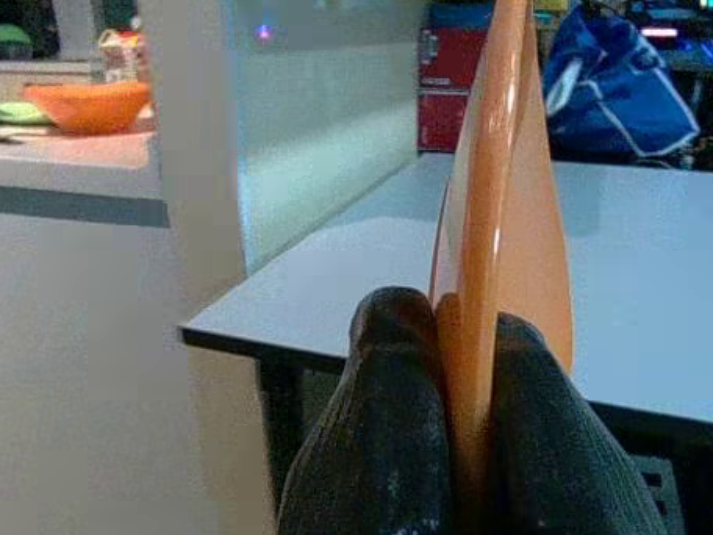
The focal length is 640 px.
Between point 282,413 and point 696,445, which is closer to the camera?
point 696,445

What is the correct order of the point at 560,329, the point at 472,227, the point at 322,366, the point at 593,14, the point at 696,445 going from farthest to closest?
1. the point at 593,14
2. the point at 322,366
3. the point at 696,445
4. the point at 560,329
5. the point at 472,227

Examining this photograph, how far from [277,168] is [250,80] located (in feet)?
0.333

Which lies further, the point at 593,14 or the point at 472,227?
the point at 593,14

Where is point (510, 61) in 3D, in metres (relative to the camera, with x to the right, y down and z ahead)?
(0.020, -0.026, 0.081)

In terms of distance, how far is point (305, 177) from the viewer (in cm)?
74.3

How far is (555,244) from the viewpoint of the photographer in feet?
0.634

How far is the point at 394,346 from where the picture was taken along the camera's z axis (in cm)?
7.4

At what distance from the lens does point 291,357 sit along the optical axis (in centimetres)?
46.3

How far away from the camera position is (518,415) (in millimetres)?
64

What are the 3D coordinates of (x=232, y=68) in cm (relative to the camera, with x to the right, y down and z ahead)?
(-11.2, -18.0, 58.4)

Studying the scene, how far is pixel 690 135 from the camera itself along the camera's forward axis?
1.026m

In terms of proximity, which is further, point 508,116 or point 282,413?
point 282,413

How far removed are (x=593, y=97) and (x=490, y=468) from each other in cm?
108.9

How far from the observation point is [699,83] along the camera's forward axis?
47.59 inches

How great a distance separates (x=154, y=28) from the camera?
23.12 inches

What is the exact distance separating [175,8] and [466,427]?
22.97 inches

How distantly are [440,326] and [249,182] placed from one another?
0.577 metres

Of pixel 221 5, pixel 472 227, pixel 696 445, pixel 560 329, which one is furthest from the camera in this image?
pixel 221 5

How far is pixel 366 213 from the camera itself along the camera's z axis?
749 mm

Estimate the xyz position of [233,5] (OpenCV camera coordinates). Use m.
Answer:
(-0.109, -0.234, 0.575)

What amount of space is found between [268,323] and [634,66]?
2.787 ft

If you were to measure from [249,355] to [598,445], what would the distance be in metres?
0.431
